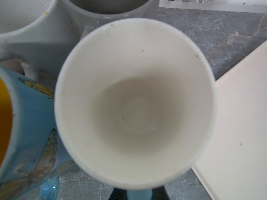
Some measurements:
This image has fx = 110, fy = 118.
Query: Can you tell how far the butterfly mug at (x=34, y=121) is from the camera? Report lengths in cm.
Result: Approximately 6.7 centimetres
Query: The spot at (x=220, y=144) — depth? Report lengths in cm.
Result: Approximately 16.1 centimetres
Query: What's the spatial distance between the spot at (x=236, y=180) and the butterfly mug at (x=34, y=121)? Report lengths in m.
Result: Approximately 0.239 metres
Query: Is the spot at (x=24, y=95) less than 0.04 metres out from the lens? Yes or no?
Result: No
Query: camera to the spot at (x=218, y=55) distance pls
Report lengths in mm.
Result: Approximately 194 millimetres
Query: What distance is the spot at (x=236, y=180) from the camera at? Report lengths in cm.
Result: Approximately 15.1 centimetres
